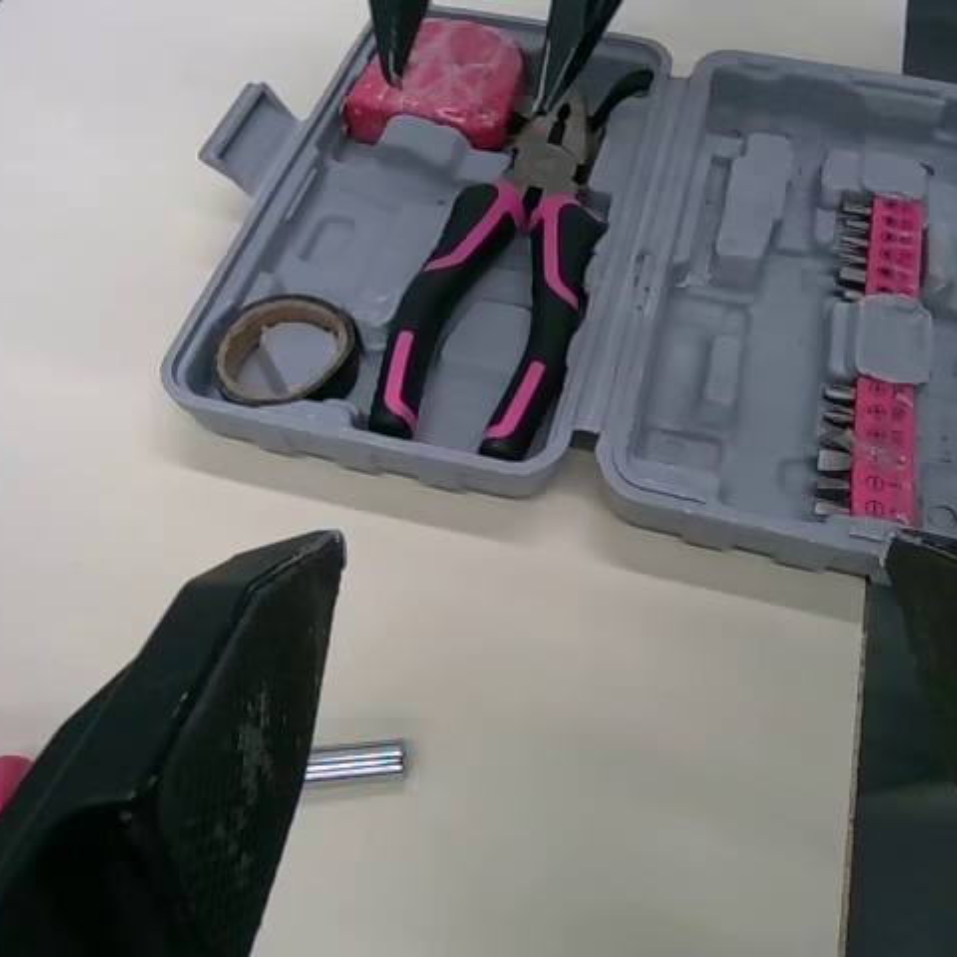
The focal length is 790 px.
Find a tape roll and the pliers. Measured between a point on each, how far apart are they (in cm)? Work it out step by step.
Tape roll: pixel (260, 318), depth ≈ 24.0 cm
Pliers: pixel (557, 144), depth ≈ 27.6 cm
Offset across the image ≈ 11.5 cm
Depth offset = 27.6 − 24.0 = 3.6 cm
Total distance = √(offset across the image² + depth offset²) = √(11.5² + 3.6²) = 12.1 cm
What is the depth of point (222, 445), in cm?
23.0
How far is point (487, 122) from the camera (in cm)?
28.1
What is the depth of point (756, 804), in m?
0.187
